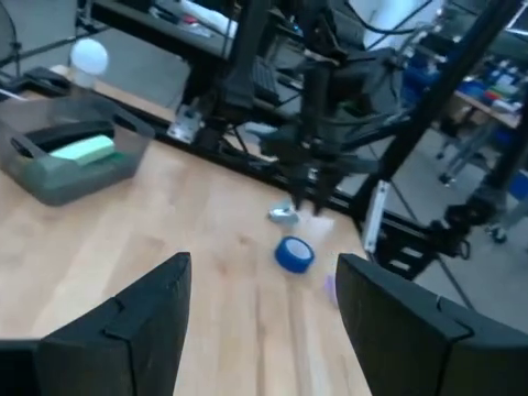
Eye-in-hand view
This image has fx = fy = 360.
<question>I need the width of the blue tape roll. I need it in cm. Answer in a sentence.</question>
<answer>That'd be about 5.7 cm.</answer>
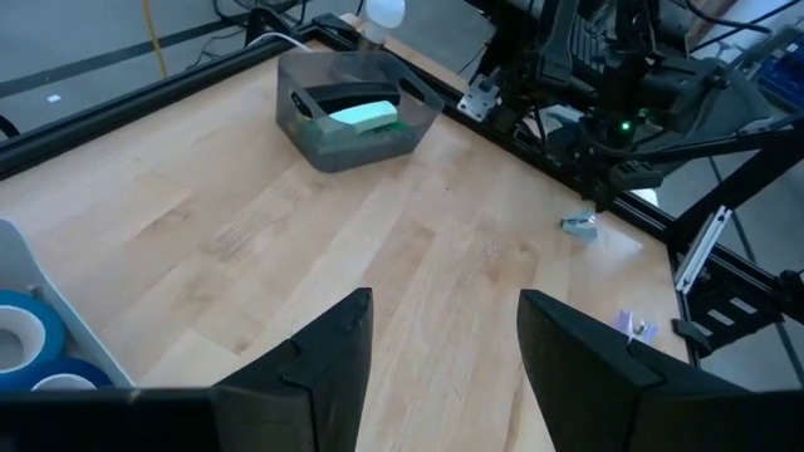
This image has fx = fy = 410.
<question>I need the width of the grey bin at (344, 150). I need it in cm. Answer in a sentence.</question>
<answer>That'd be about 21.5 cm.</answer>
